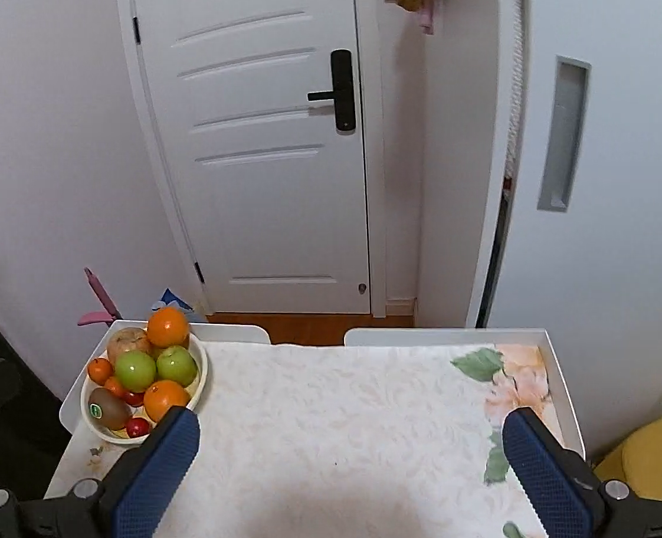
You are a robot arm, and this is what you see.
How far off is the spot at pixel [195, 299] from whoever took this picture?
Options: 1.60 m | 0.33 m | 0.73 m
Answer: 1.60 m
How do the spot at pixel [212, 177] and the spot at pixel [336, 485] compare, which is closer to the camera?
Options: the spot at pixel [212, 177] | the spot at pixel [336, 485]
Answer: the spot at pixel [336, 485]
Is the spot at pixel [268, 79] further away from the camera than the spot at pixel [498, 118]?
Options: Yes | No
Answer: Yes
